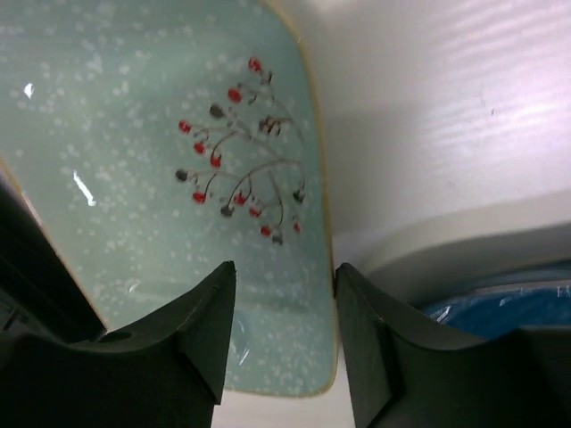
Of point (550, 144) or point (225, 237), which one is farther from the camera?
point (225, 237)

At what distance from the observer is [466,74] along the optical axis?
0.110 metres

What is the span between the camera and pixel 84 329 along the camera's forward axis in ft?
0.675

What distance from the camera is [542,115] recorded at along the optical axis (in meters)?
0.113

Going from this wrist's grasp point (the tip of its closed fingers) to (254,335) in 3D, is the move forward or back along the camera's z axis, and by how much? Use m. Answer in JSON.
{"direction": "forward", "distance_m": 0.061}

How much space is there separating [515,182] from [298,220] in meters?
0.082

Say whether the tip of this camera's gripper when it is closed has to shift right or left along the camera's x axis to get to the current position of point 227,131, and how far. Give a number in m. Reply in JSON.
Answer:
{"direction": "left", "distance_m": 0.021}

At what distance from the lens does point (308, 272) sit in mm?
163

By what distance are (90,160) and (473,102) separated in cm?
15.3

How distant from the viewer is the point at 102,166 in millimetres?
153

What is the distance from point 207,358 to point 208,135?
81mm

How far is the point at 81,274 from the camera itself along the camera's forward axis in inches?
7.27

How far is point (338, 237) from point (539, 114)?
8.7cm

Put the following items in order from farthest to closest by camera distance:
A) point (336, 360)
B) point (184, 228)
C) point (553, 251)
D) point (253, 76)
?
1. point (336, 360)
2. point (184, 228)
3. point (553, 251)
4. point (253, 76)

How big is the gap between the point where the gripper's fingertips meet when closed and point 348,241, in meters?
0.032

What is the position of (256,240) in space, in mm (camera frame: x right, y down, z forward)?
(-16, 10, 162)

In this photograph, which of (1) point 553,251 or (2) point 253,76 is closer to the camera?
(2) point 253,76

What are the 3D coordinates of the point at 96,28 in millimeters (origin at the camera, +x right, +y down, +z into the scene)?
(-62, -60, 111)

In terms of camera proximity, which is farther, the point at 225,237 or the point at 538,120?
the point at 225,237

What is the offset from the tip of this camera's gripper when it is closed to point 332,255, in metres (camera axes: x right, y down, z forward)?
(0.021, -0.005, 0.012)

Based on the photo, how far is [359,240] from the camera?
0.518 ft

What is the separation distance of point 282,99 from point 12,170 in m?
0.124

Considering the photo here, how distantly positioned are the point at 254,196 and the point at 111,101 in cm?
6.6

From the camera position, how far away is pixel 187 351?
0.248 ft

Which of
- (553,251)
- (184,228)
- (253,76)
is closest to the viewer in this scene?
(253,76)

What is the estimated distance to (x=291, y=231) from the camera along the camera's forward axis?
150 millimetres

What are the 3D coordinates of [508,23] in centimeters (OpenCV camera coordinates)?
(6.3, -5.6, 10.0)
